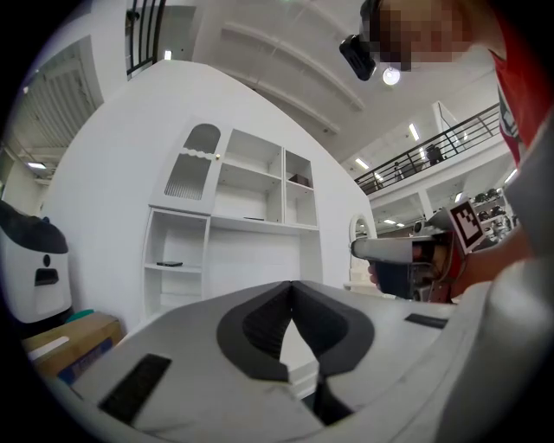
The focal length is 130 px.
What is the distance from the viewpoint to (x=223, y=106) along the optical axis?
1062 mm

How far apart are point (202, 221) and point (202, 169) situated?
0.269 meters

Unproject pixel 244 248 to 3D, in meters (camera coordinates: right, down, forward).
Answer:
(-0.235, 0.194, 0.835)

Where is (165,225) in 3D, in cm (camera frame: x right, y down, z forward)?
(-64.0, 3.3, 59.5)

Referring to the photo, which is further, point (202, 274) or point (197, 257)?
point (197, 257)

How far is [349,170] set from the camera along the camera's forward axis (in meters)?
4.721

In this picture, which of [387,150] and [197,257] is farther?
[387,150]

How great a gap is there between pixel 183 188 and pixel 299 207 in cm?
84.3

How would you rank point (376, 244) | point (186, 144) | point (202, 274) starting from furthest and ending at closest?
point (186, 144) > point (202, 274) > point (376, 244)

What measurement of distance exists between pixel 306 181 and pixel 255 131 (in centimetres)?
77.3

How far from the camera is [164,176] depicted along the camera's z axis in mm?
475

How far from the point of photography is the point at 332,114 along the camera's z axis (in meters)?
3.589

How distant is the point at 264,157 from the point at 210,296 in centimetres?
107.7

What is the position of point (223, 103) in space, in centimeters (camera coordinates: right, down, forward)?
(-61.3, -126.7, 107.8)

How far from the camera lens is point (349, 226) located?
1.542 metres

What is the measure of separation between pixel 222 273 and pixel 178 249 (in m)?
0.296

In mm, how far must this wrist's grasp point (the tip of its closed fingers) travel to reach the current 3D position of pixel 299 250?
963

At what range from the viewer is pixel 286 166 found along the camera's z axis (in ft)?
3.668

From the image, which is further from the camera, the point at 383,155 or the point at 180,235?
the point at 383,155

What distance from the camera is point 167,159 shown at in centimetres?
49.4

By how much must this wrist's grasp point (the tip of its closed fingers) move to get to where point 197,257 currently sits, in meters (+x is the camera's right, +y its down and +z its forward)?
(-0.486, 0.167, 0.561)

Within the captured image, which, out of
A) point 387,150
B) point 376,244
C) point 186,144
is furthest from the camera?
point 387,150

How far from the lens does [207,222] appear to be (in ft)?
1.804

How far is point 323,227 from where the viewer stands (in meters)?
1.270

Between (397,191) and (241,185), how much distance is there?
3.977 m

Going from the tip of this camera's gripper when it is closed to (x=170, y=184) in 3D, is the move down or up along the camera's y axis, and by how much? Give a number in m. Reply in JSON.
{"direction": "up", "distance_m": 0.214}

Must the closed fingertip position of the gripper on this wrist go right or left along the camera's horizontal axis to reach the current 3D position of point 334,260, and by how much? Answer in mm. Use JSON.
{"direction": "right", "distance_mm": 542}
